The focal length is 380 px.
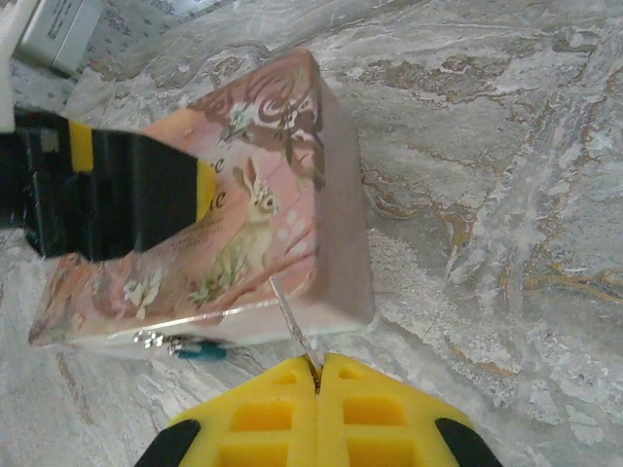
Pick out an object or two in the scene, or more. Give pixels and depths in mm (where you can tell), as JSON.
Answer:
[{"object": "pink illustrated box", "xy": [255, 229], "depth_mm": 210}, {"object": "tiny blue padlock", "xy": [198, 351], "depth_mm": 255}, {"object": "thin silvery key", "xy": [295, 331]}]

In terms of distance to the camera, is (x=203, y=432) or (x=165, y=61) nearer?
(x=203, y=432)

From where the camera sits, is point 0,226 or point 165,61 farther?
point 165,61

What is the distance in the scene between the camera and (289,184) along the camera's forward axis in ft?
0.690

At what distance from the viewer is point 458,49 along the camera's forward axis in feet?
0.979

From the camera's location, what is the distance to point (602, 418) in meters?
0.173

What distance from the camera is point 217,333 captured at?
0.238 metres

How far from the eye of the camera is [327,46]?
1.252ft

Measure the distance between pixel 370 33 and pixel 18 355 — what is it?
1.731 ft

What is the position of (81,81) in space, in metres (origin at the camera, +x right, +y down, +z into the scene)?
(-0.439, -0.290, 0.714)

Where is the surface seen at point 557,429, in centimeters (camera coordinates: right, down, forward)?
(11.6, 9.3, 17.9)

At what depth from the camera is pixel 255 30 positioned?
46.6 cm

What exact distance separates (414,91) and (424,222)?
117 millimetres

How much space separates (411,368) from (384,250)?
0.078m

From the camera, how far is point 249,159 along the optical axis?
0.236 metres

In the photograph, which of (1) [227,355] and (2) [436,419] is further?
(1) [227,355]

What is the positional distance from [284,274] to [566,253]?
0.503 feet

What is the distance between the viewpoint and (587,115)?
229 millimetres
